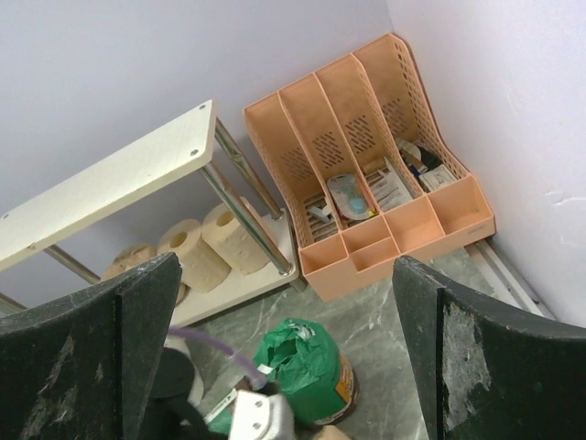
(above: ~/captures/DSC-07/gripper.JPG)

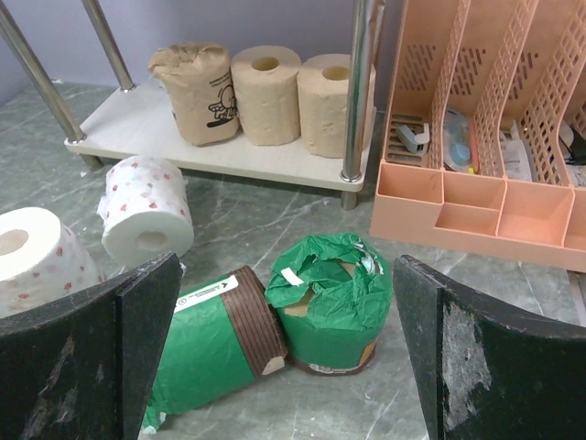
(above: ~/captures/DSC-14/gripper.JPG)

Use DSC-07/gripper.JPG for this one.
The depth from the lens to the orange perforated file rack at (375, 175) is 32.4 in.
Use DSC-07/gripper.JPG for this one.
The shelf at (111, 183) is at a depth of 22.2 in.
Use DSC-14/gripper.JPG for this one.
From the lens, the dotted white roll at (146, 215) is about 17.3 in away.
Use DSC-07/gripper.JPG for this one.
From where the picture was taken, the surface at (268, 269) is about 27.3 in away.
